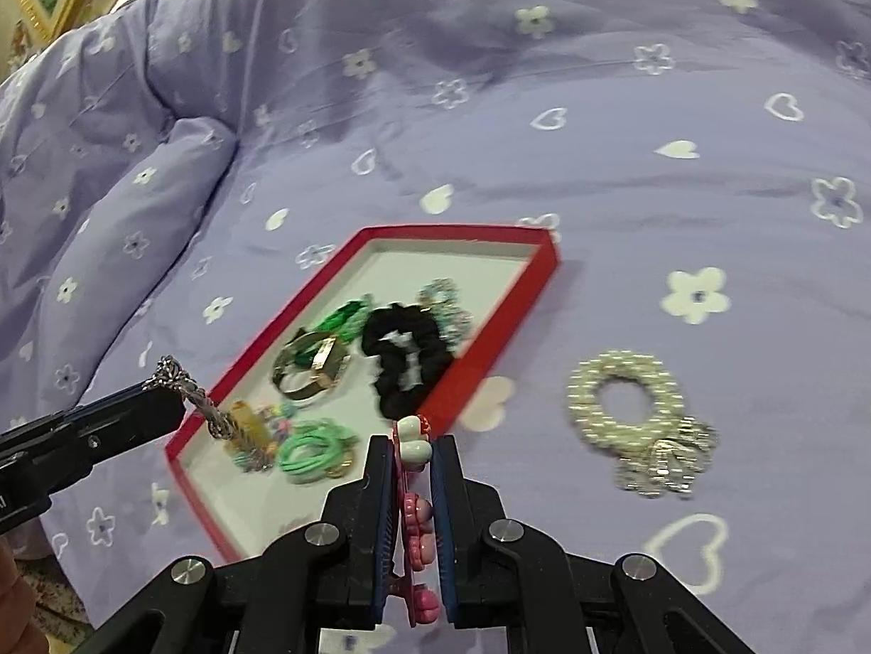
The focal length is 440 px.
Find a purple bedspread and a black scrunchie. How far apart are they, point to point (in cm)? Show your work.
Purple bedspread: at (695, 63), depth ~ 30.7 cm
Black scrunchie: at (411, 320), depth ~ 28.6 cm
Offset in the image plane ~ 39.2 cm
Depth offset = 30.7 - 28.6 = 2.1 cm
Straight-line distance = sqrt(offset in the image plane**2 + depth offset**2) = sqrt(39.2**2 + 2.1**2) = 39.3 cm
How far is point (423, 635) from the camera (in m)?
0.158
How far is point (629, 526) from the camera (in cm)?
15.9
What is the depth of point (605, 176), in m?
0.312
